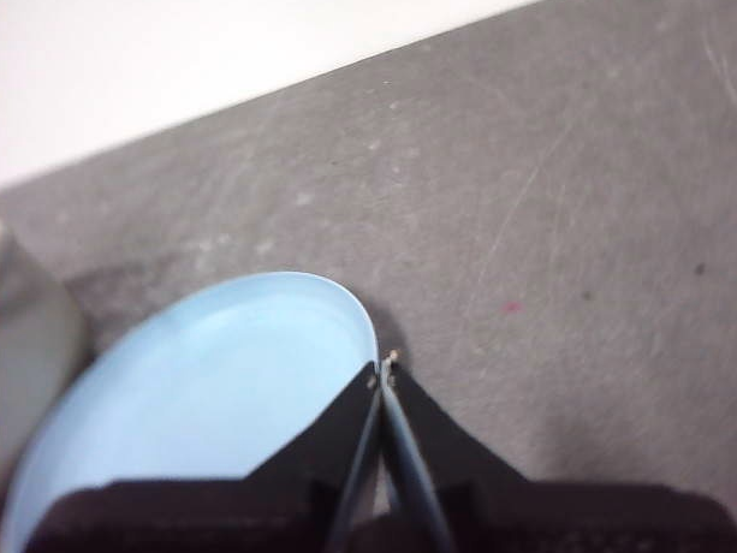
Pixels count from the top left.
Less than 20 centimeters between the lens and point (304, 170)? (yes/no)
no
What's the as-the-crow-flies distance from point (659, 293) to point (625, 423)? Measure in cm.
about 7.4 centimeters
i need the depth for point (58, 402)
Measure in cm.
about 32.2 centimeters
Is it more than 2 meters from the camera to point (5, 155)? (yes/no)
no
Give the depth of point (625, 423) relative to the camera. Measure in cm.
about 21.5 centimeters
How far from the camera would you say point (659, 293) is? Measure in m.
about 0.256 meters
